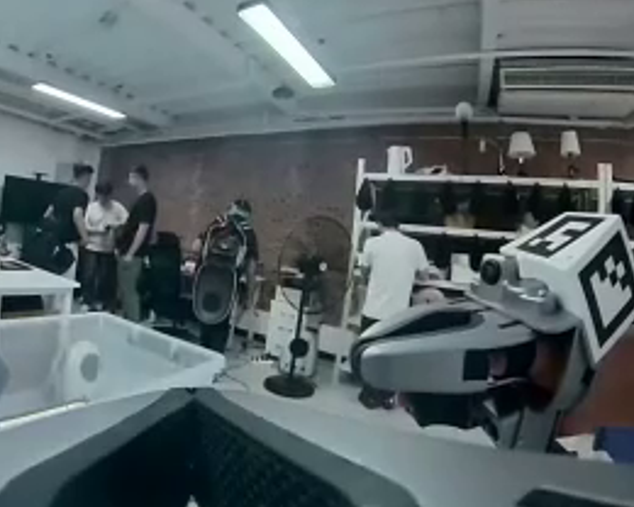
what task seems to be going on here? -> it's not clear that any particular task is happening, though a gripper-like device is up close while people stand around the room.
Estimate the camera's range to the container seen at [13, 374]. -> About 0.66 m.
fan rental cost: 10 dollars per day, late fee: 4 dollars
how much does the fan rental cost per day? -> the fan rental costs 10 dollars per day.
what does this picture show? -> a workshop-like room with a few people in the background, a standing fan, a plastic bin and a grey gripper-like device with a marker cube up close.
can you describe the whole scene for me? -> it's an indoor workspace with a brick wall, white shelving and long ceiling lights, and several people standing around in the background. a black standing fan is in the middle of the room and a clear plastic bin sits on the left. on the right, close to the camera, is a grey robotic device with a black and white marker cube on it.
